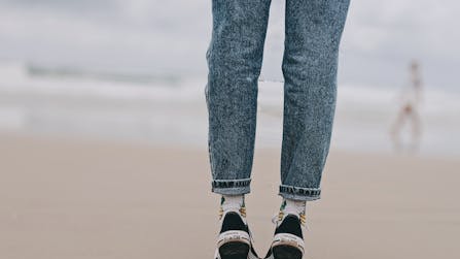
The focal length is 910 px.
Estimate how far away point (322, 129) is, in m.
3.28
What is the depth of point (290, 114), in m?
3.28
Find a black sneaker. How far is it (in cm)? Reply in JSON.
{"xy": [236, 245], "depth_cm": 322.7}
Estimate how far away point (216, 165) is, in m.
3.30
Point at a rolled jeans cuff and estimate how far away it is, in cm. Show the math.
Location: (231, 186)
Edges: (211, 187), (249, 186)
Size in the image = √((249 − 211)² + (187 − 186)²) = 38 px
True size ≈ 13.8 cm
Distance = focal length × true size ÷ size in the image = 910 × 13.8 ÷ 38 = 330.5 cm
